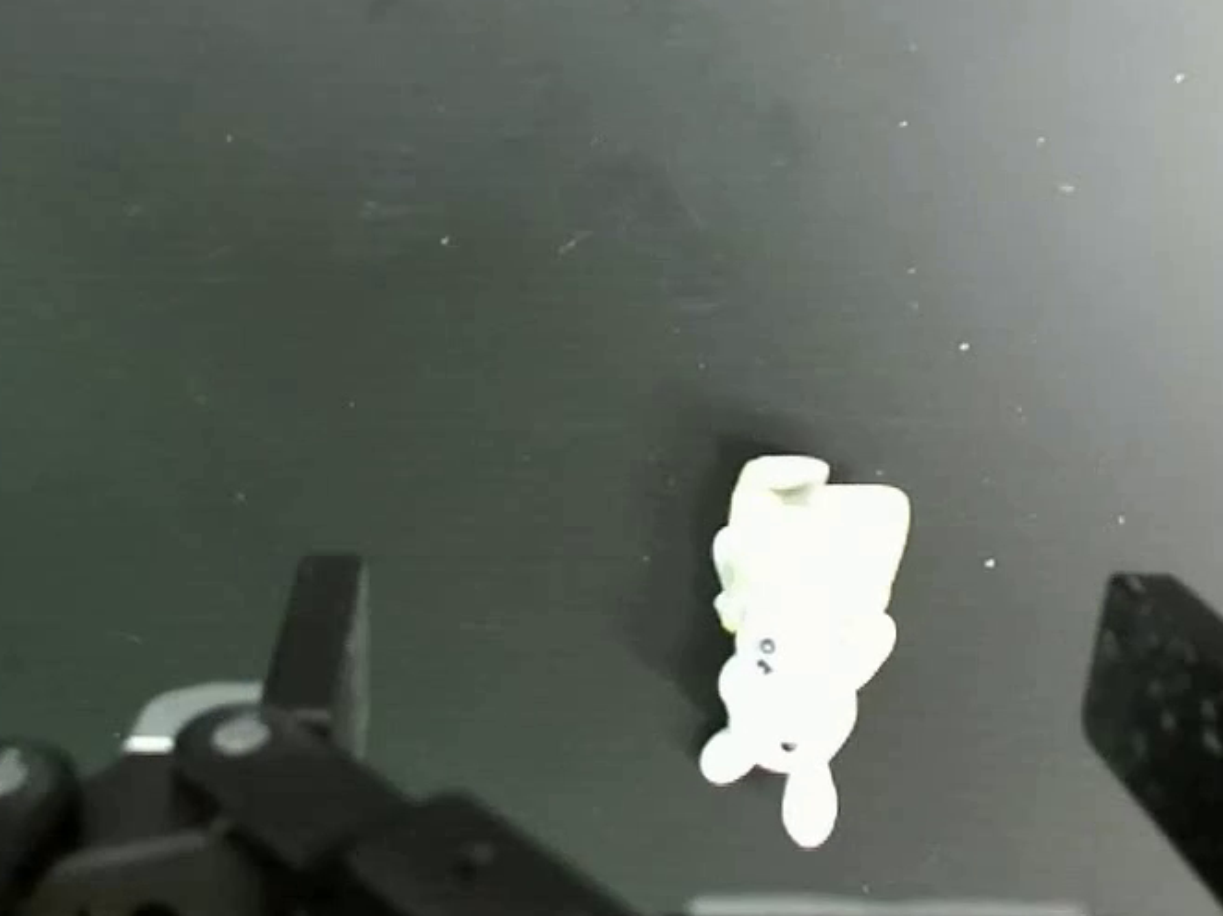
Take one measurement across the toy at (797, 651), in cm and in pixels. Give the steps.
Real size ≈ 8.1 cm
Edges: (783, 775), (820, 458)
Size in the image = √((820 - 783)² + (775 - 458)²) = 319 px
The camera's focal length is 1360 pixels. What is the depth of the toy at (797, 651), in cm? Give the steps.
Depth = focal length × real size / size in the image = 1360 × 8.1 / 319 = 34.5 cm
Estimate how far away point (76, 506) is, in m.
0.362
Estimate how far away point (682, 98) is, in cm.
29.6
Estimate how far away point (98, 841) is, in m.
0.110
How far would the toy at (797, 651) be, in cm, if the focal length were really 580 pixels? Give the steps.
Depth = focal length × real size / size in the image = 580 × 8.1 / 319 = 14.7 cm
